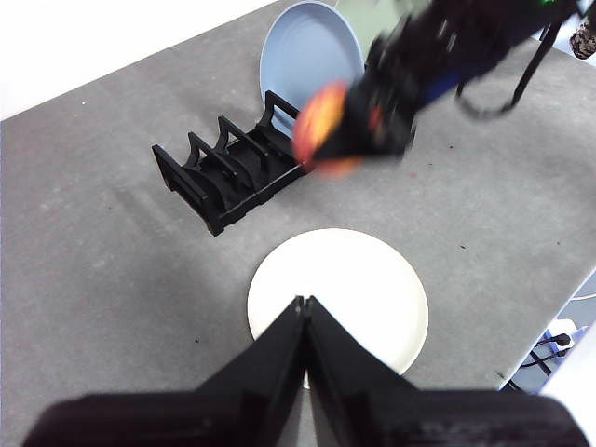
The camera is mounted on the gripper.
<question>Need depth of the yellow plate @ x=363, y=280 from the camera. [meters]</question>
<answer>Maybe 0.52 m.</answer>
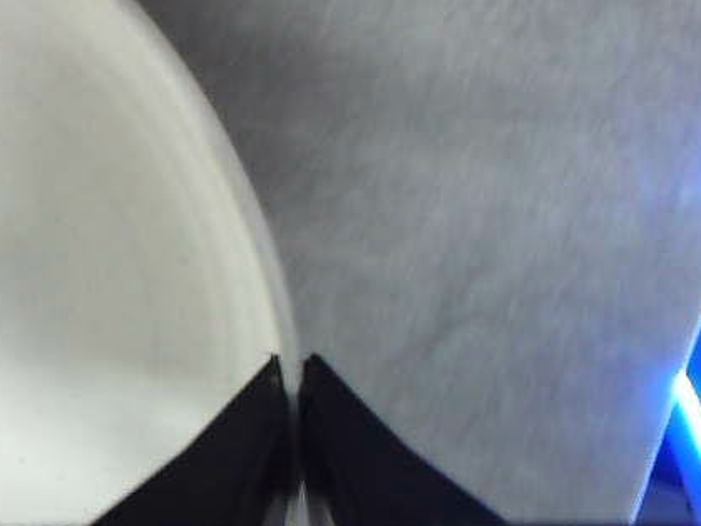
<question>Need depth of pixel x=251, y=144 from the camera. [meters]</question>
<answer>Maybe 0.26 m.</answer>
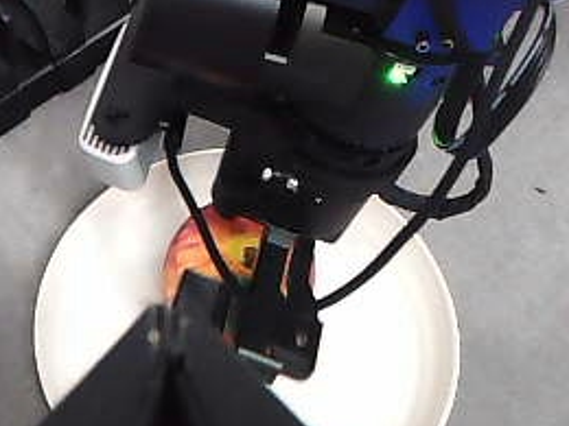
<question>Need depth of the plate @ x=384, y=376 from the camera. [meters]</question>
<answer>Maybe 0.50 m.</answer>
